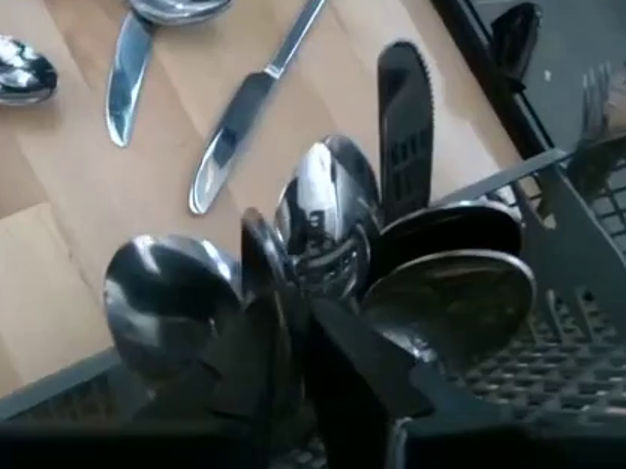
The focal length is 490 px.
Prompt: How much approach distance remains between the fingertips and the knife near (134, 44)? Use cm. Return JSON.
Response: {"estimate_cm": 21.2}

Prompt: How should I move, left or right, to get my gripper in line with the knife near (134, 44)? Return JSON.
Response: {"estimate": "left"}

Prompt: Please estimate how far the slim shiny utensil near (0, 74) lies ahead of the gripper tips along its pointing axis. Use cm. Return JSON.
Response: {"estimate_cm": 15.2}

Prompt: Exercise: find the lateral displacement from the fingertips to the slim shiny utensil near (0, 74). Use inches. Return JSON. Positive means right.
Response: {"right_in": -5.2}

